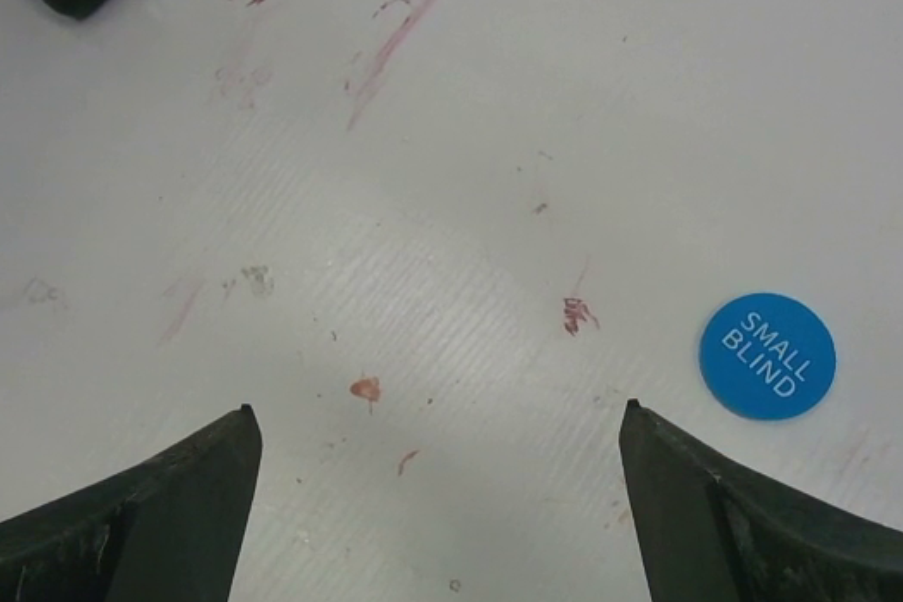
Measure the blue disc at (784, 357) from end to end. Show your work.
Real size ≈ 5.0 cm
Opposite edges: (700, 357), (834, 357)
Apparent size = 834 - 700 = 134 px
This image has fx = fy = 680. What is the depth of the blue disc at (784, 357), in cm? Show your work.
Depth = focal length * real size / apparent size = 680 * 5.0 / 134 = 25.4 cm
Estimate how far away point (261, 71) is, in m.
0.328
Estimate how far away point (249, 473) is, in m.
0.144
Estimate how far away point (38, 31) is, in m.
0.354
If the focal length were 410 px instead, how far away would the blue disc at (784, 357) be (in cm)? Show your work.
Depth = focal length * real size / apparent size = 410 * 5.0 / 134 = 15.3 cm
